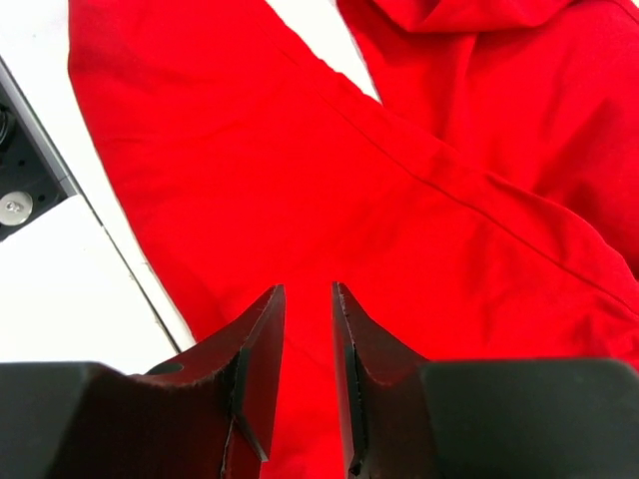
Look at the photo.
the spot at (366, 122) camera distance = 0.304 meters
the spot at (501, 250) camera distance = 0.236 meters
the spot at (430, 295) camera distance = 0.252 meters
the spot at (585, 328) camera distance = 0.214 meters
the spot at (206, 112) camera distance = 0.312 meters
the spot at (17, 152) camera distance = 0.333 meters
